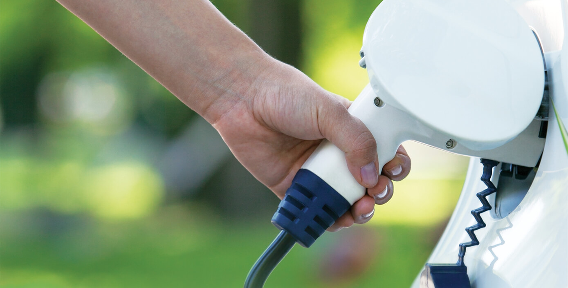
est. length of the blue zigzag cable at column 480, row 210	72 mm.
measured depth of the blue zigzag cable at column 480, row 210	485 mm.
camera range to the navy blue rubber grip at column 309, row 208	520 mm.
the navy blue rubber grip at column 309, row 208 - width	44 mm.
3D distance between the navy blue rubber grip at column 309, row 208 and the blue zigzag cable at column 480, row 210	118 mm.
